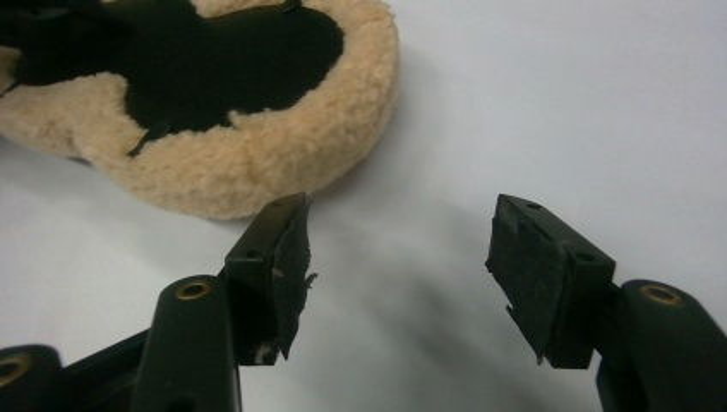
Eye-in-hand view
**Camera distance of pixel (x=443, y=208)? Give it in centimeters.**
About 14.2 centimeters

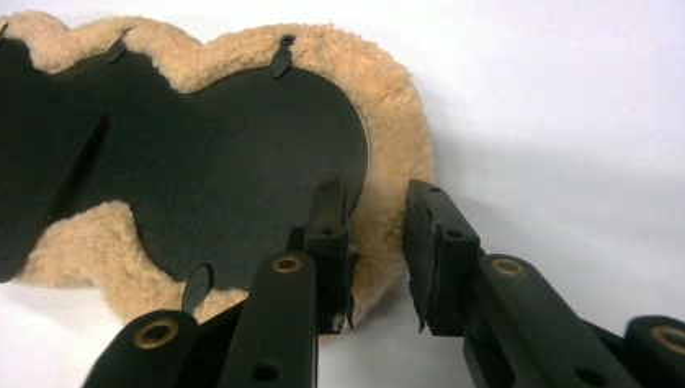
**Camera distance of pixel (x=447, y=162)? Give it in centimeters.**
About 14.0 centimeters

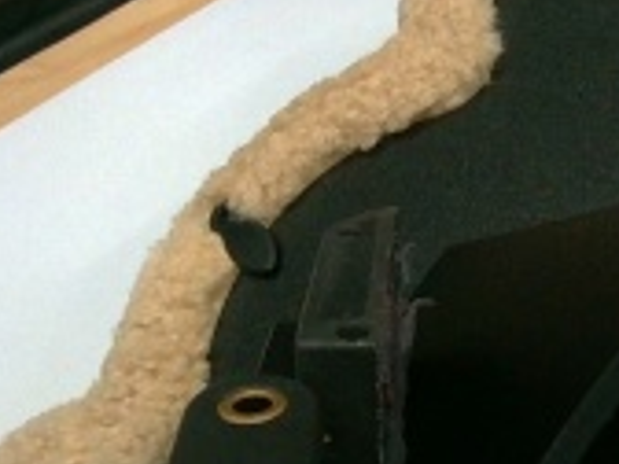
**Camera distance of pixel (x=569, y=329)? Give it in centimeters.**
About 7.4 centimeters

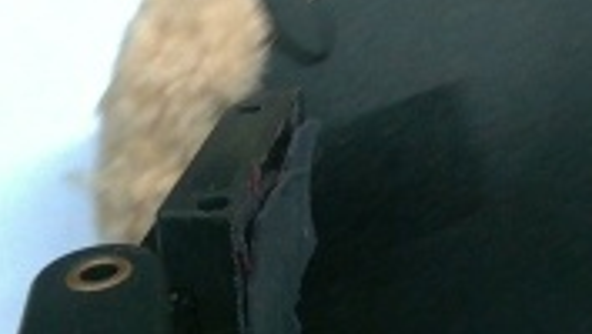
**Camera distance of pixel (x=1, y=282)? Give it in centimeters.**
About 18.3 centimeters

